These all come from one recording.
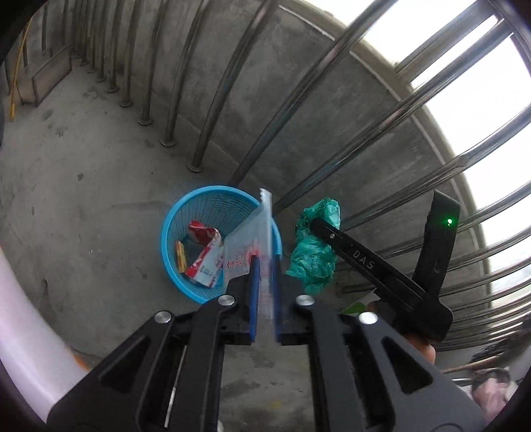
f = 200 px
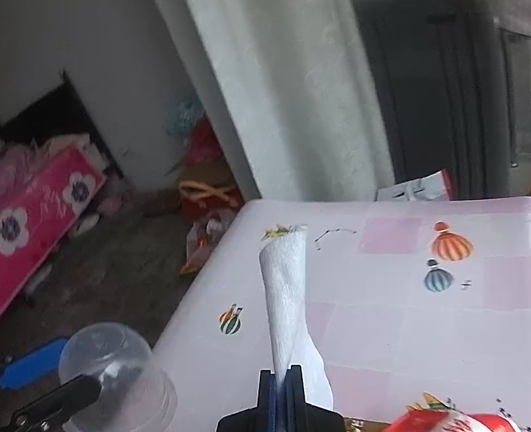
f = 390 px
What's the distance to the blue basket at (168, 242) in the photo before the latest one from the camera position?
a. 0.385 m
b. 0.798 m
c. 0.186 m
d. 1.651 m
a.
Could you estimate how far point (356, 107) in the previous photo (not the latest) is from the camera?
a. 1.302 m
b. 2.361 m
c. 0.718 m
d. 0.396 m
d.
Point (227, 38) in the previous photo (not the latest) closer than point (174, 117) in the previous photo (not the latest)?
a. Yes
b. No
a.
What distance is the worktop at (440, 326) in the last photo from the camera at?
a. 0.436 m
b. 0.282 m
a.
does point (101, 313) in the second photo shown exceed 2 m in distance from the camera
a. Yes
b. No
b.
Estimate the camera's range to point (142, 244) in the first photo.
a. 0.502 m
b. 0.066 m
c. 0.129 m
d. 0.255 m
a.
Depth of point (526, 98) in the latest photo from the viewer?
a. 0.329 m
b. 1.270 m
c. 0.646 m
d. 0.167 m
b.
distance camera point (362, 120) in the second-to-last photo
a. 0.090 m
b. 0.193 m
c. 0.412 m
c.
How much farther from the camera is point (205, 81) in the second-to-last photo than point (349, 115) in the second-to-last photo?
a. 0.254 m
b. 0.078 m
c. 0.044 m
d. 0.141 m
b.
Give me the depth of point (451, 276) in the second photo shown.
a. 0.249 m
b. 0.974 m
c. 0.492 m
c.
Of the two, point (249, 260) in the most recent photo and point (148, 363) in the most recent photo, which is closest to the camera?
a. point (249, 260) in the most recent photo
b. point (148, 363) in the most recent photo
b.
